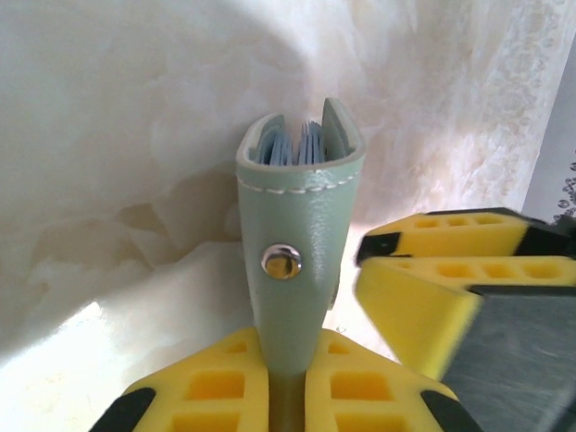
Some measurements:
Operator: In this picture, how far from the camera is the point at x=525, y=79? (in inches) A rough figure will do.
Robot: 14in or so.
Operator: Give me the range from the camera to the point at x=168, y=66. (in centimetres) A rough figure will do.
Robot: The point at x=168, y=66 sits about 9cm away.
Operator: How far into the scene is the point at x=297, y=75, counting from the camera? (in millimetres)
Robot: Approximately 127mm.
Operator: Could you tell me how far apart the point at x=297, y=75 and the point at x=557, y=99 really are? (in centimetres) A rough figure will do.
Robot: Straight line: 60cm.
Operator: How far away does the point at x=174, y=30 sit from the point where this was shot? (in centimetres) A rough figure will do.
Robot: Its depth is about 9cm.
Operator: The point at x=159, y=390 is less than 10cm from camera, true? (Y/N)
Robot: Y
